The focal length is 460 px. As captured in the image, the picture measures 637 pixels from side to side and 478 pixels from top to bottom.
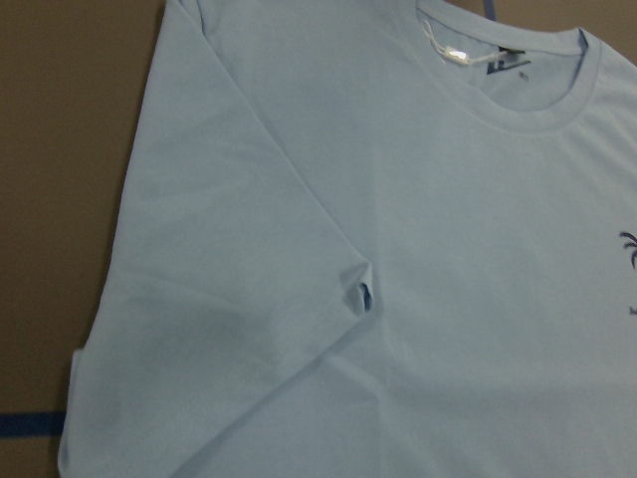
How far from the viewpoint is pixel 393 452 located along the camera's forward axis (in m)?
0.234

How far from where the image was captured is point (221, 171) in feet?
0.823

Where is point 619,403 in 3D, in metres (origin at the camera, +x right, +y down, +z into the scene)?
(0.192, 0.103, 0.294)

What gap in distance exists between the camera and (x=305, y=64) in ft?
0.948

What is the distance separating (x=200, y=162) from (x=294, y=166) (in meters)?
0.052

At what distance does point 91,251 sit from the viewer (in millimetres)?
219

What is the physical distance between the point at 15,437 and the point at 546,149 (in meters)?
0.357

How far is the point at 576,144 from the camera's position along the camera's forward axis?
1.143 ft

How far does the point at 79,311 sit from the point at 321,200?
0.136m

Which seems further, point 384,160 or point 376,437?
point 384,160

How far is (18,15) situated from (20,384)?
0.186 m

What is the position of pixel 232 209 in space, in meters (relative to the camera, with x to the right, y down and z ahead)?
(-0.046, -0.017, 0.247)

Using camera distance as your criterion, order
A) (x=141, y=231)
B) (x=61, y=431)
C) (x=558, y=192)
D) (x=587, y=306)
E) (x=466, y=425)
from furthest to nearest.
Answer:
1. (x=558, y=192)
2. (x=587, y=306)
3. (x=466, y=425)
4. (x=141, y=231)
5. (x=61, y=431)

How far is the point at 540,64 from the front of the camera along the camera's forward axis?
1.182 feet

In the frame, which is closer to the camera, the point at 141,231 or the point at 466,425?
the point at 141,231

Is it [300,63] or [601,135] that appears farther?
[601,135]

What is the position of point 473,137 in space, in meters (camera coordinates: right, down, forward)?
(0.105, -0.071, 0.316)

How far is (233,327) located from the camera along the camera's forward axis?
230 millimetres

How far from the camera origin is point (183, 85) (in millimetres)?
258

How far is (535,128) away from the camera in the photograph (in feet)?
1.111

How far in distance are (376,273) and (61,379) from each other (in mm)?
163

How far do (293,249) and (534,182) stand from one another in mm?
186

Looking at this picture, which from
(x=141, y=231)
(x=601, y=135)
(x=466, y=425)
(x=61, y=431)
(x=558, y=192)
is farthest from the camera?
(x=601, y=135)
